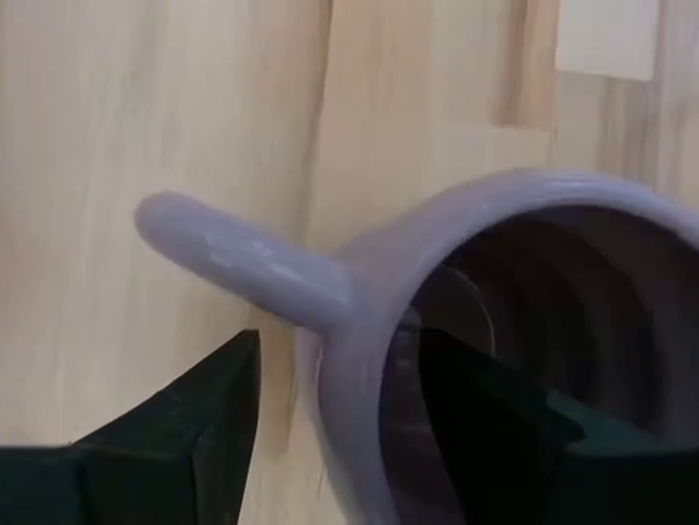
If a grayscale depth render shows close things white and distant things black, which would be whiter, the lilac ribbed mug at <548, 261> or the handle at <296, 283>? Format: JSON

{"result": "the handle"}

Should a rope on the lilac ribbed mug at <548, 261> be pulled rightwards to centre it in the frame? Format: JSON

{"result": "no"}

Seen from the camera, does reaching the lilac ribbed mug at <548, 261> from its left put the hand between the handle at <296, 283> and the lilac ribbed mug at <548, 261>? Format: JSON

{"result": "yes"}

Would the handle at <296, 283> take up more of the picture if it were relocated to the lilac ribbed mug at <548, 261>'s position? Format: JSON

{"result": "no"}

